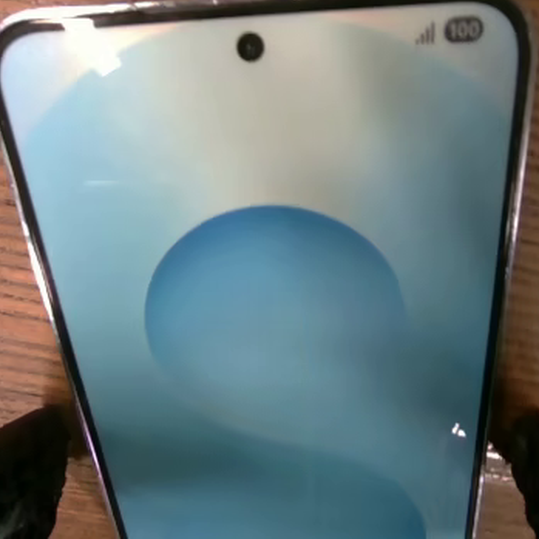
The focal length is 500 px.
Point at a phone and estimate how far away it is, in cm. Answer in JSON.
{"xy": [266, 142], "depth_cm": 6.8}
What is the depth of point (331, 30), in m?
0.064
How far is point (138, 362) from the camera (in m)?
0.081
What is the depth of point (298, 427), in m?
0.087
